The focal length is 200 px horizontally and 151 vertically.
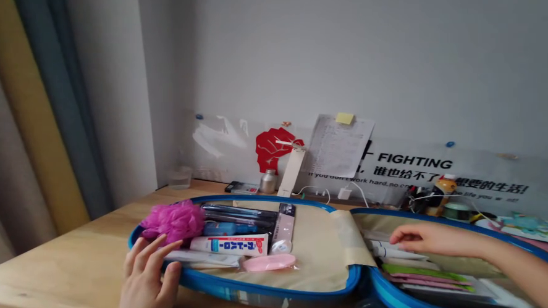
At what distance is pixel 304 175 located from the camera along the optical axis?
816 mm

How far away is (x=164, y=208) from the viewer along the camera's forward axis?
1.295 feet

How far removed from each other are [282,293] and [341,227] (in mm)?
215

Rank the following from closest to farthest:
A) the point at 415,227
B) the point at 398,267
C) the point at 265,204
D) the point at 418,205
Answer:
the point at 415,227 < the point at 398,267 < the point at 265,204 < the point at 418,205

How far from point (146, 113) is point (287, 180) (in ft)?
1.81

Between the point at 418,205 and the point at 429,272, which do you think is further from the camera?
the point at 418,205

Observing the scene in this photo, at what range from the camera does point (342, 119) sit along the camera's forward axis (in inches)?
27.98

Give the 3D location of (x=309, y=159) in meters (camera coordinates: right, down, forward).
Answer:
(0.147, 0.030, 0.802)

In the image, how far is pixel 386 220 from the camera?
0.51 meters

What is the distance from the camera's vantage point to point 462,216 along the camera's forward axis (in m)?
0.62

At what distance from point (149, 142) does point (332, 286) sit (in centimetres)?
71.5

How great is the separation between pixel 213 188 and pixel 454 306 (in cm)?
77.2

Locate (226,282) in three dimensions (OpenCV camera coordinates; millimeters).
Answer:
(-66, 237, 250)

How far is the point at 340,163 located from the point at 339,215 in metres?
0.38

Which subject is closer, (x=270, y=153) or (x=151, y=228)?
(x=151, y=228)

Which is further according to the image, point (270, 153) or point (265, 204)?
point (270, 153)

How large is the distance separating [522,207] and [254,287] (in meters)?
1.15

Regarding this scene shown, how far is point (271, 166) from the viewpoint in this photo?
0.82 metres

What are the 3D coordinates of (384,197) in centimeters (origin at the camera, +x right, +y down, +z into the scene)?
(47.5, 25.1, 79.5)

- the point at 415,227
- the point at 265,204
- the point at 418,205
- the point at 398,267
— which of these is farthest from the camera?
the point at 418,205

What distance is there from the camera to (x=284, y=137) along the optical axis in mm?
773

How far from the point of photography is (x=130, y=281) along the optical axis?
0.26m

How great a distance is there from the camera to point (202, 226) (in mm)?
401
